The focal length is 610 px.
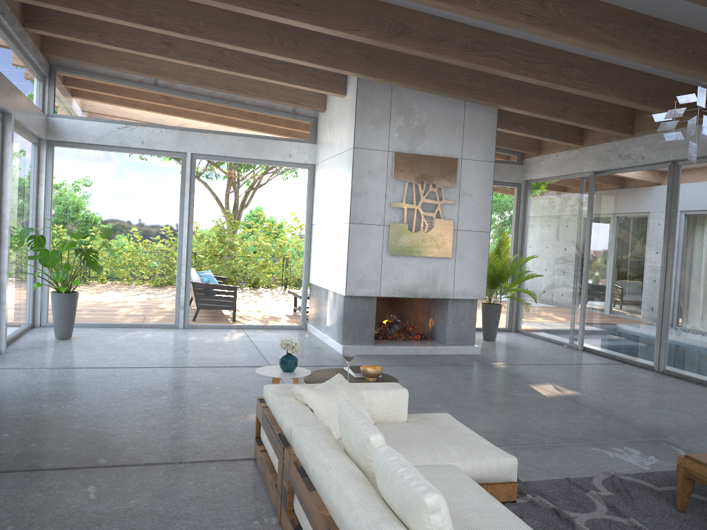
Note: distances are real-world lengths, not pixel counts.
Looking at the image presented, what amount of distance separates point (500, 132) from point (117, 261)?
6.45m

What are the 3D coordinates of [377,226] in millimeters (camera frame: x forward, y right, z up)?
(8017, 312, 502)

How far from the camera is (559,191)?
1005 cm

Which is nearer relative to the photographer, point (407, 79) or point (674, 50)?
point (674, 50)

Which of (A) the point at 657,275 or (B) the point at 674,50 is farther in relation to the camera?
(A) the point at 657,275

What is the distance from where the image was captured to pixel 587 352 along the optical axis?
9.22 m

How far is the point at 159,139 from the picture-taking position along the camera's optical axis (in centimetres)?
914

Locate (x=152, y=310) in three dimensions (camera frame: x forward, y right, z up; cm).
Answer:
(931, -305, -69)

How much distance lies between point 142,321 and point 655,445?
714 centimetres

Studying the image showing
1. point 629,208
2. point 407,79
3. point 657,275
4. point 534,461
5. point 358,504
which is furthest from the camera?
point 629,208

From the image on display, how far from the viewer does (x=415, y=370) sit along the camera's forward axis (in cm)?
720

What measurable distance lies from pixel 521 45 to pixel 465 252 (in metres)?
2.90

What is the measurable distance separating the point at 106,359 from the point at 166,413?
228cm

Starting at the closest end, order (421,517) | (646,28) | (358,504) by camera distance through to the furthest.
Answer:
(421,517) → (358,504) → (646,28)

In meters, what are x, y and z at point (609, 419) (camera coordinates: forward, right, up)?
(5.54, 2.32, -1.40)

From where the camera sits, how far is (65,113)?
28.9ft

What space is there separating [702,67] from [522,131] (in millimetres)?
3439

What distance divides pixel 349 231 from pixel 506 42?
9.60 feet

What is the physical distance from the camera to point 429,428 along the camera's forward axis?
12.9 feet

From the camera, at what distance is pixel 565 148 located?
9824 millimetres

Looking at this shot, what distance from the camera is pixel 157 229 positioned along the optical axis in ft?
30.4

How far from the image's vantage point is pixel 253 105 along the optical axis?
31.3 ft
